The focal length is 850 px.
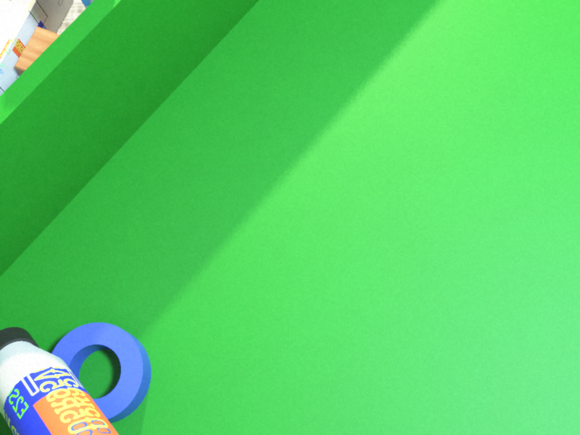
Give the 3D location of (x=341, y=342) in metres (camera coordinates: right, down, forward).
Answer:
(0.031, 0.075, 0.510)

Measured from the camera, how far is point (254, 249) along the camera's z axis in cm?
53.2

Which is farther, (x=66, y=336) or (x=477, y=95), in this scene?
(x=477, y=95)

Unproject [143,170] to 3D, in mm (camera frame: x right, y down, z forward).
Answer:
(-96, -31, 555)

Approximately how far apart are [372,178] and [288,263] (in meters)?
0.08

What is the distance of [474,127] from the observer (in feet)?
1.78

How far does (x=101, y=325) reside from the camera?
508 mm

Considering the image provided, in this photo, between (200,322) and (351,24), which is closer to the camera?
(200,322)

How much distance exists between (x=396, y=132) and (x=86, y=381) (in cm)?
24.8

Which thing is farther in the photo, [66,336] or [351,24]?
[351,24]

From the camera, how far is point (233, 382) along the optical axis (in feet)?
1.67

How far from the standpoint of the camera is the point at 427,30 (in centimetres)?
56.5

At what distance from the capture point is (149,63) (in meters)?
0.52

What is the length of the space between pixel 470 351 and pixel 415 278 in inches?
2.14

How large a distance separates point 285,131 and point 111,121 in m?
0.11

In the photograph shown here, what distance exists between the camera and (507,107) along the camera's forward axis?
0.54 metres

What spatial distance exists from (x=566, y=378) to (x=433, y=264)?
100 mm

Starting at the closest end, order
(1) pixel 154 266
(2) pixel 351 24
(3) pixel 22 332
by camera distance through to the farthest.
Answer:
1. (3) pixel 22 332
2. (1) pixel 154 266
3. (2) pixel 351 24

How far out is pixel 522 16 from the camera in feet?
1.84

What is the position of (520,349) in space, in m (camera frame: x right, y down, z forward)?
(0.134, 0.077, 0.498)

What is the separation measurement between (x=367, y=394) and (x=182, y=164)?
0.19 meters

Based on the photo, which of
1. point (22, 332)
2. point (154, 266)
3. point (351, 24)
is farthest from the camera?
point (351, 24)

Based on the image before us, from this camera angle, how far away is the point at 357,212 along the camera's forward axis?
53.3cm
